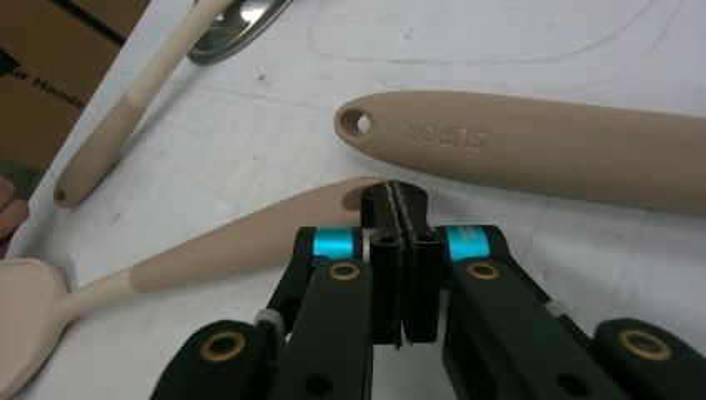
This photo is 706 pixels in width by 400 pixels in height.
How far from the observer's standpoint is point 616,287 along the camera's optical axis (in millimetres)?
76

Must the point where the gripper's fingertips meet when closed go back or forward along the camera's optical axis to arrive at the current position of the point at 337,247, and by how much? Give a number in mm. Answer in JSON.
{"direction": "back", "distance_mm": 32}

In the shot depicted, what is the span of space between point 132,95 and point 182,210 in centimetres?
10.2

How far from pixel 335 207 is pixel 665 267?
0.075m

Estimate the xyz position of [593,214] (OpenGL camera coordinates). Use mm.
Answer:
(56, -4, -84)

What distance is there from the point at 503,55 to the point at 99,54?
6.065 ft

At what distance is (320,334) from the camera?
53mm

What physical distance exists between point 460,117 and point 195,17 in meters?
0.196

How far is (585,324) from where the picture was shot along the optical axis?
0.077 metres

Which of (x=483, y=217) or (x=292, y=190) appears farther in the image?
(x=292, y=190)

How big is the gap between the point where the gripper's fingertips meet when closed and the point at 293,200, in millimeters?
28

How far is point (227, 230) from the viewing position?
13.6cm

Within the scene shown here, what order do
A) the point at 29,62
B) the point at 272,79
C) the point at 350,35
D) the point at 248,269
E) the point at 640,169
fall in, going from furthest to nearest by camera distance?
the point at 29,62, the point at 272,79, the point at 350,35, the point at 248,269, the point at 640,169

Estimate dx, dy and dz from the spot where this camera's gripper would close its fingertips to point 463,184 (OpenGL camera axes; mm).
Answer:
(23, 11, 7)

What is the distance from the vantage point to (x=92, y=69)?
1491 millimetres

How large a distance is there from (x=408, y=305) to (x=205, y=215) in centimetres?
13.2

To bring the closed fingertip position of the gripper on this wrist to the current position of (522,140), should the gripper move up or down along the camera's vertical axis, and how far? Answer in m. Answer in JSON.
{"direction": "up", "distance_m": 0.020}

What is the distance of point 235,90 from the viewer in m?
0.207

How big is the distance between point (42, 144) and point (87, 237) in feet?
5.452

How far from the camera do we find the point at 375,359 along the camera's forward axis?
0.099m

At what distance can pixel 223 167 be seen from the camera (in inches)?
7.20

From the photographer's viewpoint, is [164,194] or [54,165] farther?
[54,165]

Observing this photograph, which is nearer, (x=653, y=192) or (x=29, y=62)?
(x=653, y=192)

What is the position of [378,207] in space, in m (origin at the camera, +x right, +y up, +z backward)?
(0.006, -0.002, -0.088)

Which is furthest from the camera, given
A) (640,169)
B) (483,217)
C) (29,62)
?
(29,62)

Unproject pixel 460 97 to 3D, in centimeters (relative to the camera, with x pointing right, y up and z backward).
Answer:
(2.8, 2.6, -9.3)

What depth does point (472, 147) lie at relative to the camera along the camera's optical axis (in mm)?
90
